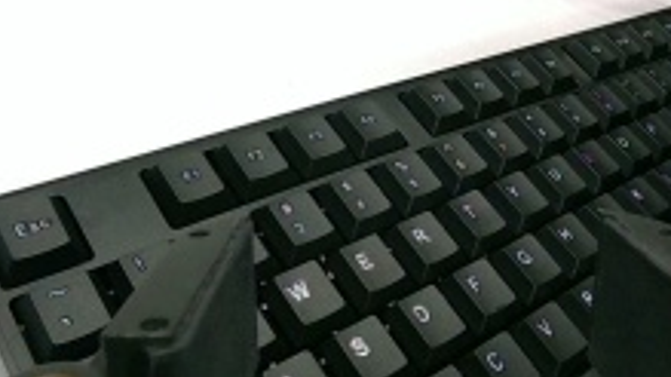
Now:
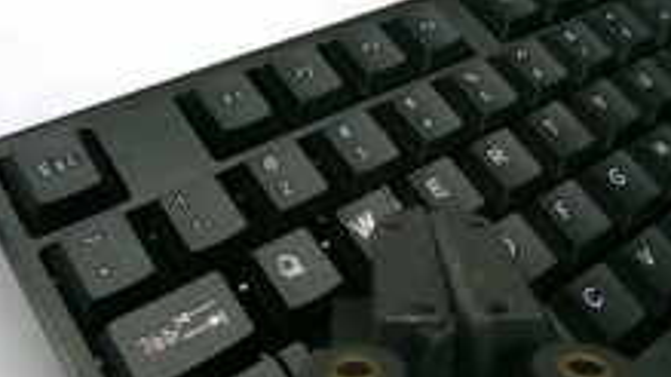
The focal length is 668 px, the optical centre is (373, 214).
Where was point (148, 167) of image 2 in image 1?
[112, 231]
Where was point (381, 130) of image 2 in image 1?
[319, 208]
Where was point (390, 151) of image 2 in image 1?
[326, 227]
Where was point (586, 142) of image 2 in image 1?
[499, 226]
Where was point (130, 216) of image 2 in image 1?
[92, 274]
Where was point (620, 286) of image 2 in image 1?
[520, 352]
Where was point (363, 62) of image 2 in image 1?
[307, 149]
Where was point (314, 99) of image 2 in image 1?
[262, 179]
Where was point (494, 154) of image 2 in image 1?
[417, 234]
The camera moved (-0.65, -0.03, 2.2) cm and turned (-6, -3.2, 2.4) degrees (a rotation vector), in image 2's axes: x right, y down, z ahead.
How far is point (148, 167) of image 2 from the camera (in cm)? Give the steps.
In image 1: (112, 231)
Lens distortion: small
Without the rotation = (112, 231) rotated by (6, 3.2, -2.4) degrees = (153, 171)
Shift in x = 153 - 148 = 5 px, too small to triangulate
Depth by eye ~ 13.3 cm
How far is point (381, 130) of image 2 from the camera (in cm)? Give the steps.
In image 1: (319, 208)
Lens distortion: small
Without the rotation = (319, 208) rotated by (6, 3.2, -2.4) degrees = (355, 139)
Shift in x = 355 - 381 = -26 px
Pixels from centre = 355 - 373 = -18 px
Depth = (focal length * move right - pixels from centre * move ahead) / shift = (668 * (-0.65) - (-18) * 2.2) / (-26) = (-434.2 - (-39.6)) / (-26) = -394.6 / (-26) = 15.2 cm
